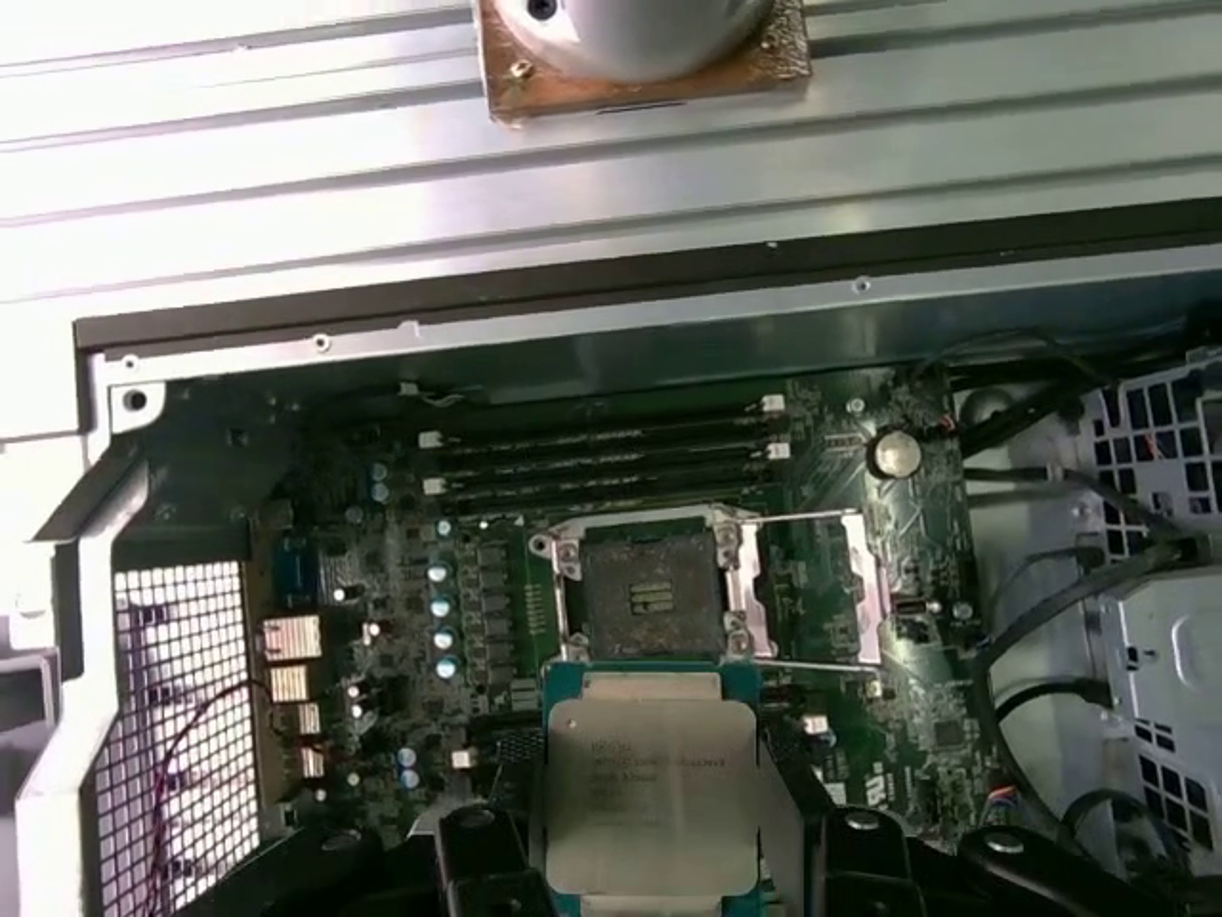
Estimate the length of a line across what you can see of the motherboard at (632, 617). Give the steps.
Physical span ≈ 30.3 cm
Edge pixels: (262, 631), (979, 604)
Span in pixels = √((979 − 262)² + (631 − 604)²) = 718 px
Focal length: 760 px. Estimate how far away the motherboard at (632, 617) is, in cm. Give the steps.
Depth = focal length × physical span ÷ span in pixels = 760 × 30.3 ÷ 718 = 32.1 cm
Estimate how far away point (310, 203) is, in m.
0.366
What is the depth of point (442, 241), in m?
0.364
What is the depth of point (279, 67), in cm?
37.0
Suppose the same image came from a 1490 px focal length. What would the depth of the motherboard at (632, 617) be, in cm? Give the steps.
Depth = focal length × physical span ÷ span in pixels = 1490 × 30.3 ÷ 718 = 62.9 cm
